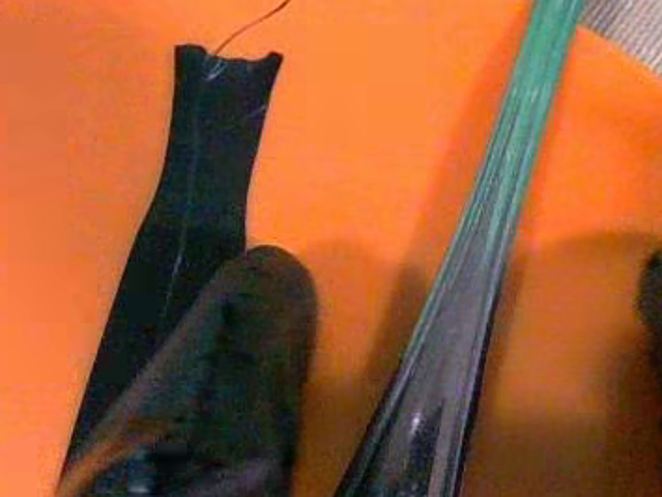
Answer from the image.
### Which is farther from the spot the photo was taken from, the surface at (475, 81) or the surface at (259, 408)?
the surface at (475, 81)

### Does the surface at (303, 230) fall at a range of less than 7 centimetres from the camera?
no

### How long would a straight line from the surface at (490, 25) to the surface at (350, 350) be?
5.5 centimetres

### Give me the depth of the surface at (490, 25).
11.5 centimetres

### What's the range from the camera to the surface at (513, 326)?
10.0 centimetres

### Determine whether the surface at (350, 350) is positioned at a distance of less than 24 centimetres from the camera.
yes

